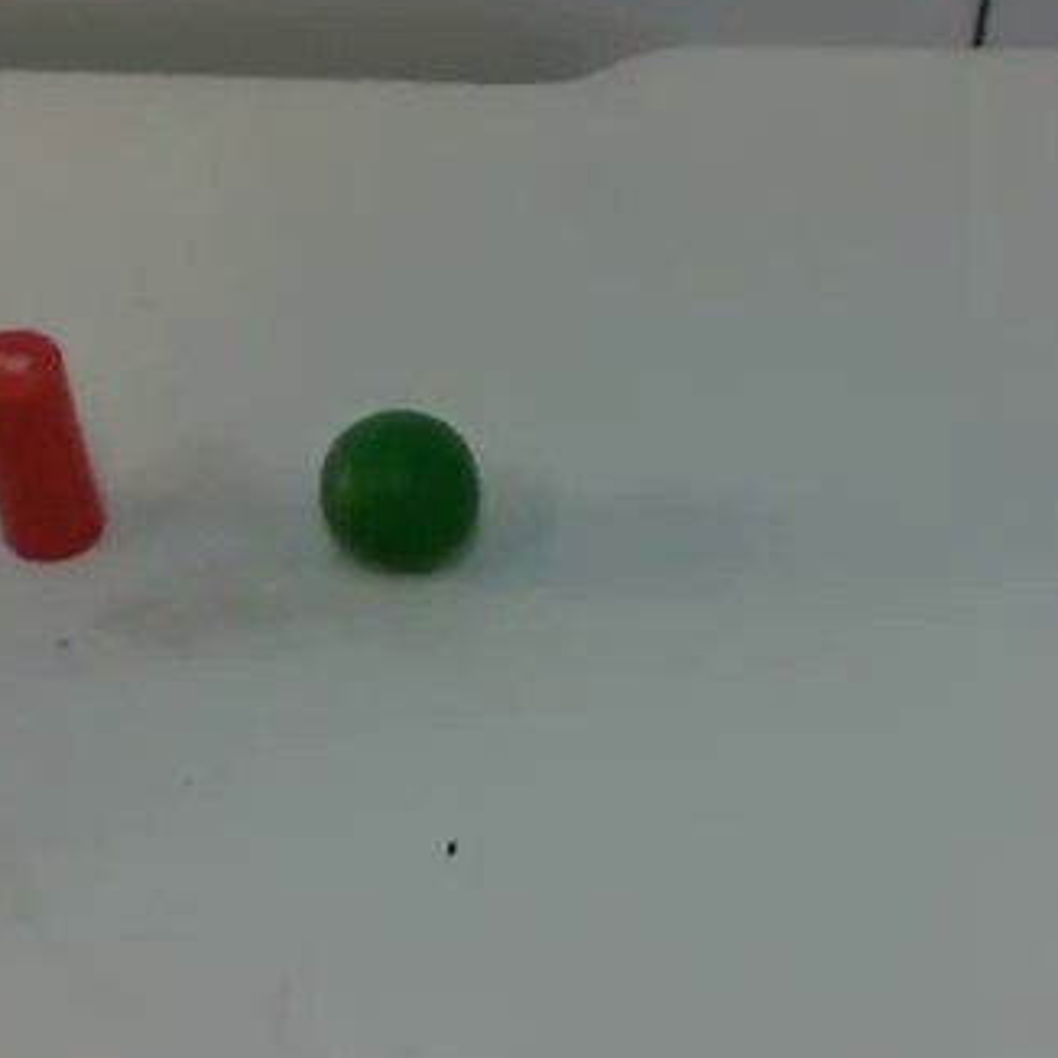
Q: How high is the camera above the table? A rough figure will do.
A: about 0.38 meters
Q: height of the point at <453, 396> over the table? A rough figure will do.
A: about 0.00 meters
